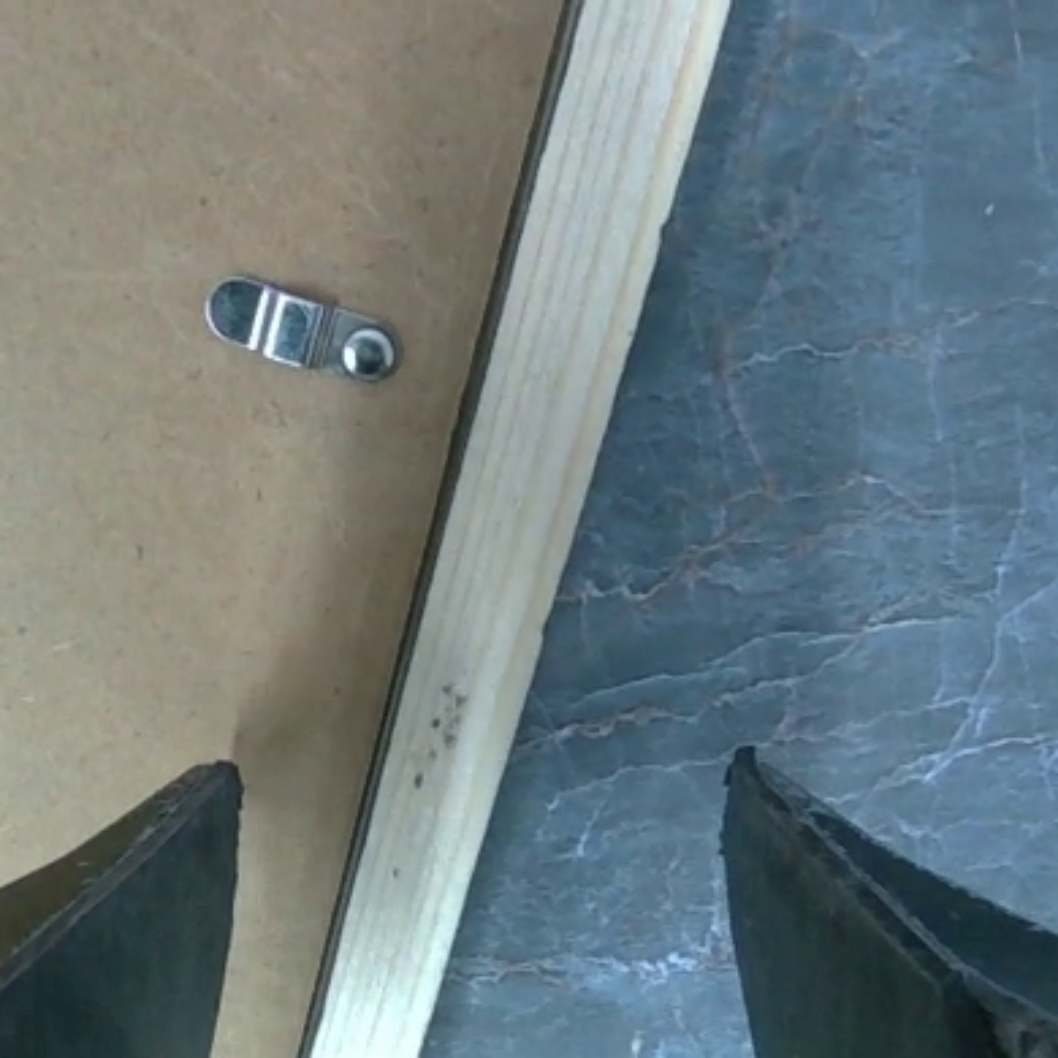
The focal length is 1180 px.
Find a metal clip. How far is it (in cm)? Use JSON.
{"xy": [299, 321], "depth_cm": 13.9}
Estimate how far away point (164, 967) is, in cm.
11.2
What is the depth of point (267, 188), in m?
0.135
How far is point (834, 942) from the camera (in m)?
0.100
